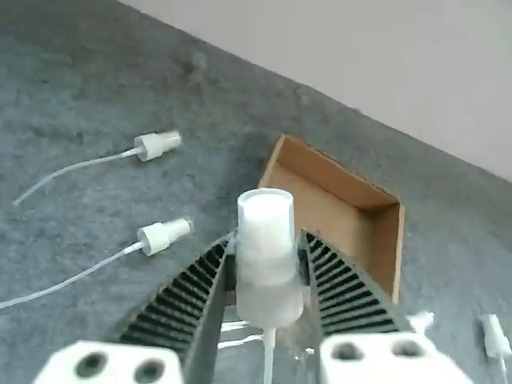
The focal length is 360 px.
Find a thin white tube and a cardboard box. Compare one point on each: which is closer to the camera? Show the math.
Thin white tube: at (138, 246), depth: about 27.7 cm
Cardboard box: at (356, 216), depth: about 40.6 cm
Compare the depths: 27.7 < 40.6
Closer: thin white tube
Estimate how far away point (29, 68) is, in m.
0.33
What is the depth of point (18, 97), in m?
0.31
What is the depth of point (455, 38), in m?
0.40
